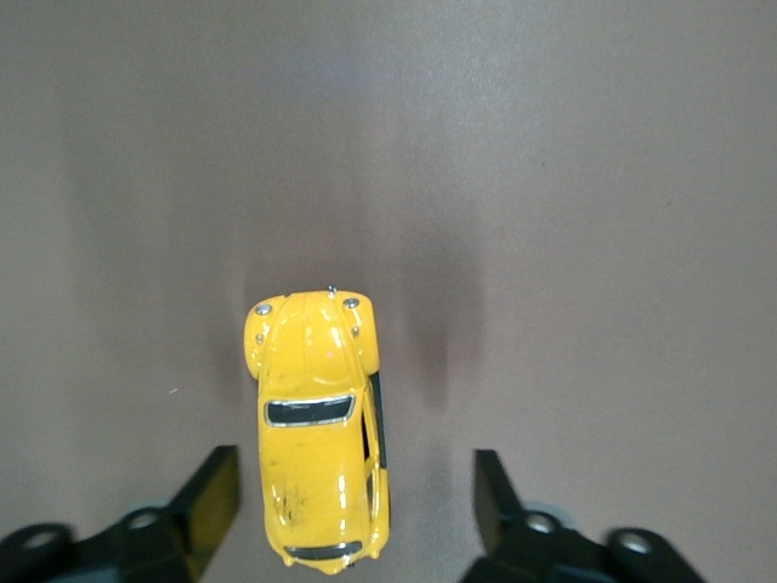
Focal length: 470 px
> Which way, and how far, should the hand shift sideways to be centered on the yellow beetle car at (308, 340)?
left: 1.6 centimetres
